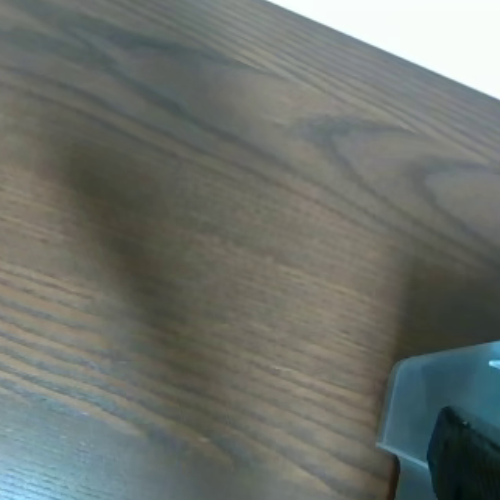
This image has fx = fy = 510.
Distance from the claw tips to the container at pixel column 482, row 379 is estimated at 23.8 cm.
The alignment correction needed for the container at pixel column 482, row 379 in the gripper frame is 16.1 cm to the right and 10.4 cm down.
